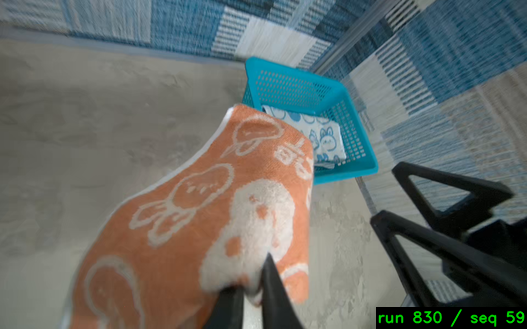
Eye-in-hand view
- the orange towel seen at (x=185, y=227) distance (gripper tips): 1.5 in.
